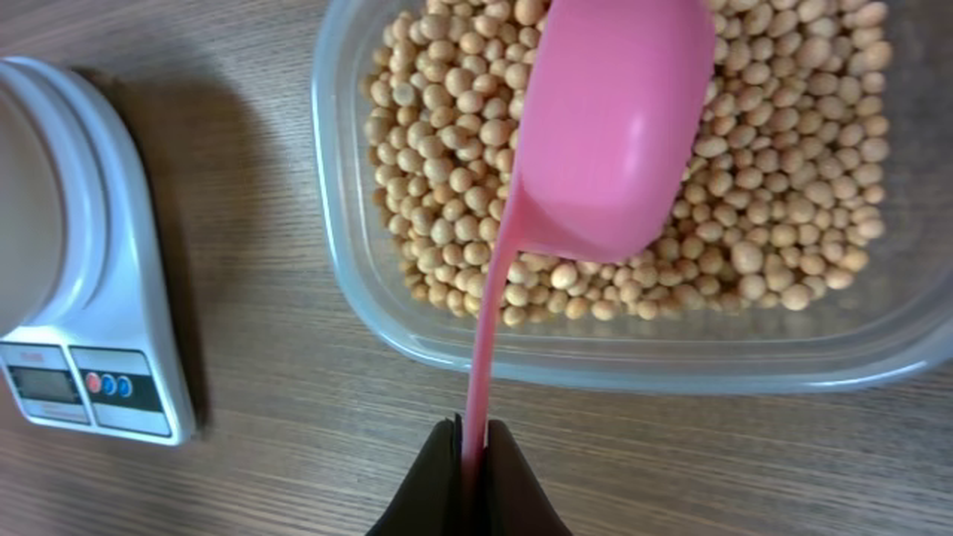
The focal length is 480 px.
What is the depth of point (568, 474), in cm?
20.6
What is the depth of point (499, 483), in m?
0.067
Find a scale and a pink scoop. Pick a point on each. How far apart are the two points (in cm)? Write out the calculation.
Scale: at (91, 367), depth ≈ 28.0 cm
Pink scoop: at (627, 49), depth ≈ 9.9 cm
Gap in the image plane ≈ 27.6 cm
Depth gap = 28.0 − 9.9 = 18.1 cm
Total distance = √(gap in the image plane² + depth gap²) = √(27.6² + 18.1²) = 33.0 cm
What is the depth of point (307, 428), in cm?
25.5
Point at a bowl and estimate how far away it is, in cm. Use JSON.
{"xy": [871, 335], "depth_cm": 10.2}
